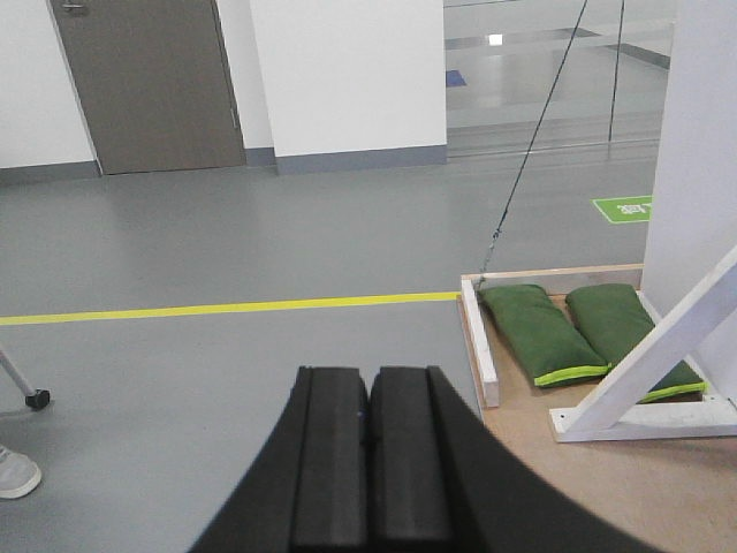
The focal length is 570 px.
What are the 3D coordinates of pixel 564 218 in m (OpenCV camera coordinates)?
(0.829, -0.169, 2.393)

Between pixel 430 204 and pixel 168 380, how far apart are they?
145.4 cm

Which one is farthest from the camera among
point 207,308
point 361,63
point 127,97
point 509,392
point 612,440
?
point 127,97

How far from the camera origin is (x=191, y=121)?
3.392 meters

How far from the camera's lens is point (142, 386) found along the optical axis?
5.362 feet

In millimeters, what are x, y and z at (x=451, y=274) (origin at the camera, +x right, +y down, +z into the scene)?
(304, 58, 2039)

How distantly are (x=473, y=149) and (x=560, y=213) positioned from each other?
0.919m

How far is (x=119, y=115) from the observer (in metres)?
3.393

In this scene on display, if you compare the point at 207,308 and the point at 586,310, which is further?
the point at 207,308

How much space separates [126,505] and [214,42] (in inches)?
103.17

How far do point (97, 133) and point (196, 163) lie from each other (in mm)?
602

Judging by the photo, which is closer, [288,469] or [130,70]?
[288,469]

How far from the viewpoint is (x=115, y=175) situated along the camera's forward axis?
356.8 cm

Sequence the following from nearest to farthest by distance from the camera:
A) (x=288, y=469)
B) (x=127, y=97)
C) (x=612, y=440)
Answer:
(x=288, y=469)
(x=612, y=440)
(x=127, y=97)

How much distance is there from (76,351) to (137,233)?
965 mm

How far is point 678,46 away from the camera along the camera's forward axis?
1392 mm

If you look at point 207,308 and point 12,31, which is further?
point 12,31

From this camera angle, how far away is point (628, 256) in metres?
2.061

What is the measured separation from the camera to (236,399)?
154.3 centimetres

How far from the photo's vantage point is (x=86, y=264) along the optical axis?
2419 millimetres

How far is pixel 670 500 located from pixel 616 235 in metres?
1.287

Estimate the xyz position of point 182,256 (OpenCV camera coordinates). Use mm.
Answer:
(-776, -9, 2398)

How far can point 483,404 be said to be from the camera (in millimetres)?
1401
